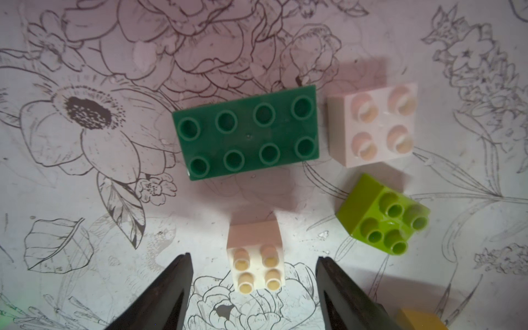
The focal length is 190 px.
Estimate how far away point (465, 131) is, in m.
0.105
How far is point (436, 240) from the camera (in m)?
0.128
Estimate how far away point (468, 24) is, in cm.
8.9
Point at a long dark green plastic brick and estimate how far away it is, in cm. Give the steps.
Location: (257, 132)
Edge pixels: (181, 147), (316, 121)
Span in the image = √((316 − 181)² + (147 − 121)²) = 137 px
Actual span ≈ 6.1 cm
Distance = focal length × actual span / span in the image = 190 × 6.1 / 137 = 8.5 cm
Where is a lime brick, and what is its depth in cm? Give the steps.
Location: (380, 217)
Edge pixels: (368, 244), (396, 192)
Span in the image = √((396 − 368)² + (244 − 192)²) = 59 px
Actual span ≈ 2.9 cm
Distance = focal length × actual span / span in the image = 190 × 2.9 / 59 = 9.3 cm
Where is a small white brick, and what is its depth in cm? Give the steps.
Location: (371, 117)
Edge pixels: (368, 90), (379, 161)
Span in the image = √((379 − 368)² + (161 − 90)²) = 72 px
Actual span ≈ 3.2 cm
Distance = focal length × actual span / span in the image = 190 × 3.2 / 72 = 8.4 cm
